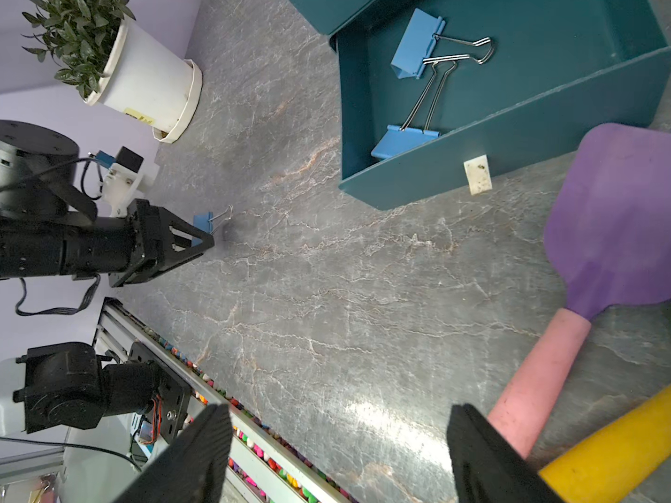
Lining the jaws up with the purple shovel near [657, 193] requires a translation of 0.17 meters right and 0.04 meters up.
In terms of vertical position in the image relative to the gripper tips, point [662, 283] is further up.
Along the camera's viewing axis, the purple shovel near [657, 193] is 0.17 meters out.
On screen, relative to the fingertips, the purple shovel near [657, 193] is higher.
